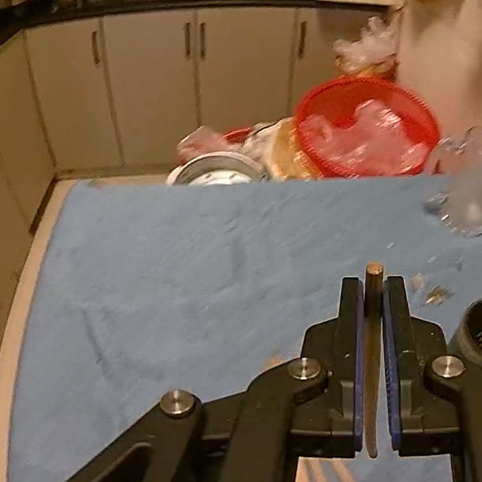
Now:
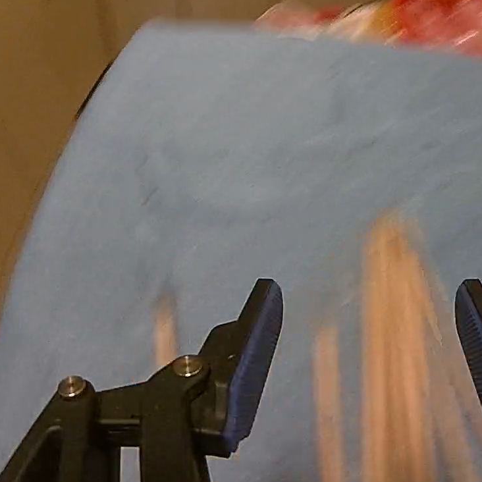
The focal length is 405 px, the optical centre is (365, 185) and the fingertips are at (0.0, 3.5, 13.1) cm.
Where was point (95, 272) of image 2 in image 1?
[73, 418]
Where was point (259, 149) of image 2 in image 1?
[178, 307]
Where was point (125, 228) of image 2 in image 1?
[87, 382]
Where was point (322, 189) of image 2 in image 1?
[230, 338]
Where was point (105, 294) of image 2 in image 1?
[83, 434]
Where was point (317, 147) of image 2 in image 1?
[224, 300]
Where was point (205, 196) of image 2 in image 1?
[142, 353]
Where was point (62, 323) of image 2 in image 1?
[57, 456]
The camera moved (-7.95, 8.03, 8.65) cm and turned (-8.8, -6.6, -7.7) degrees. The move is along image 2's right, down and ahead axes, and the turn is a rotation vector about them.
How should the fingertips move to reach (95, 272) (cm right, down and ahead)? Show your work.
Same point in image 1: (73, 418)
Lens distortion: too large to triangulate
Estimated depth ≈ 25.0 cm
Right of the camera ≈ -20.3 cm
Down from the camera ≈ 6.5 cm
Offset = (right, down, depth) − fingertips = (-20.3, 6.5, 25.0) − (0.0, 3.5, 13.1) = (-20.3, 3.0, 11.9) cm
Would closing now pinch that exact spot? no
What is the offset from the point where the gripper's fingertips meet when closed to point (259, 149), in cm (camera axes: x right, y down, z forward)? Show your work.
Same point in image 1: (178, 307)
Lens distortion: too large to triangulate
Estimated depth ≈ 36.2 cm
Right of the camera ≈ -9.8 cm
Down from the camera ≈ -3.4 cm
Offset = (right, down, depth) − fingertips = (-9.8, -3.4, 36.2) − (0.0, 3.5, 13.1) = (-9.8, -6.9, 23.1) cm
Would closing now pinch that exact spot? no
